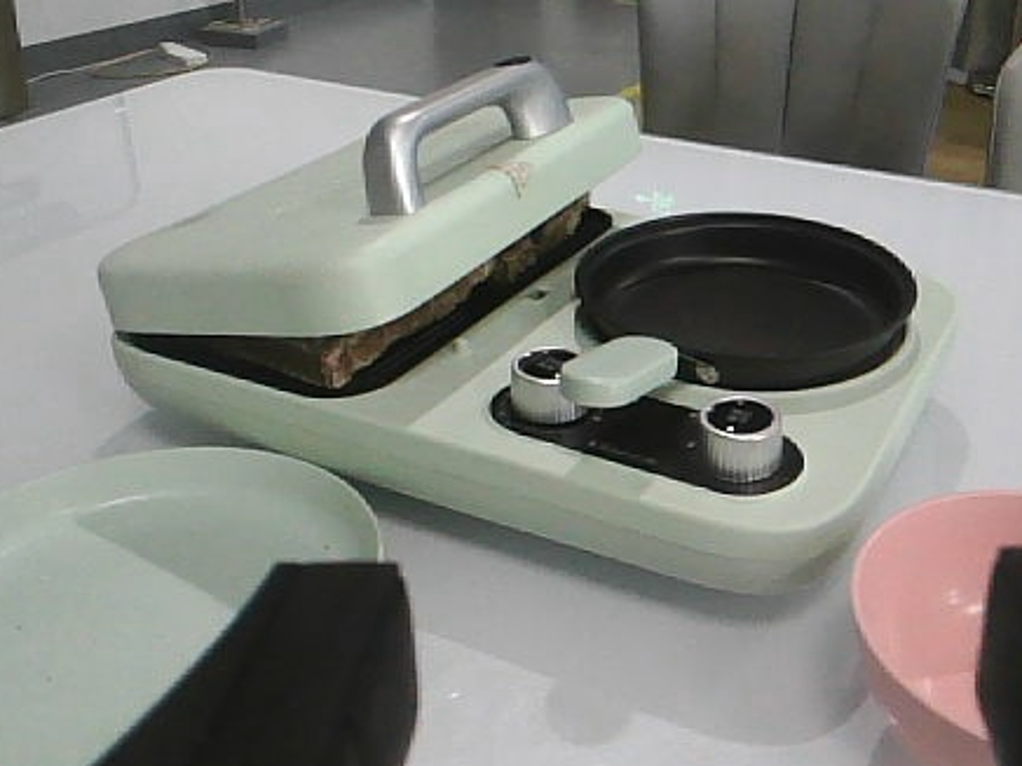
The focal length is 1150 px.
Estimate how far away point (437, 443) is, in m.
0.457
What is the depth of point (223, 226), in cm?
52.6
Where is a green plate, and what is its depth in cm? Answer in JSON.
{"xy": [80, 586], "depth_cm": 45.6}
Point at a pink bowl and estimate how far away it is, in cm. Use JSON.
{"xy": [924, 568], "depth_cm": 41.8}
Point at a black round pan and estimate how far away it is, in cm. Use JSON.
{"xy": [767, 303], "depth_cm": 58.1}
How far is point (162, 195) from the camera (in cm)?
84.8
